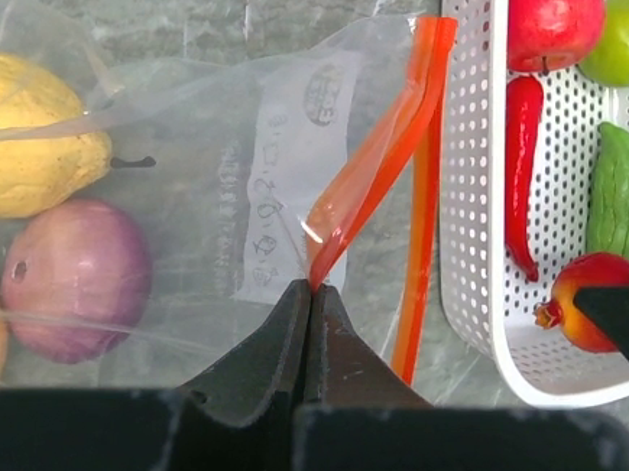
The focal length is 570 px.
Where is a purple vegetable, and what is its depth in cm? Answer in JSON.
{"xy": [78, 265], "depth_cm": 25.6}
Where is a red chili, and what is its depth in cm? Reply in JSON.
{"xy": [525, 91], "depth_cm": 40.8}
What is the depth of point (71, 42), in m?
0.29
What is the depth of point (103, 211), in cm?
27.3
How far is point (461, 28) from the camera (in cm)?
37.2
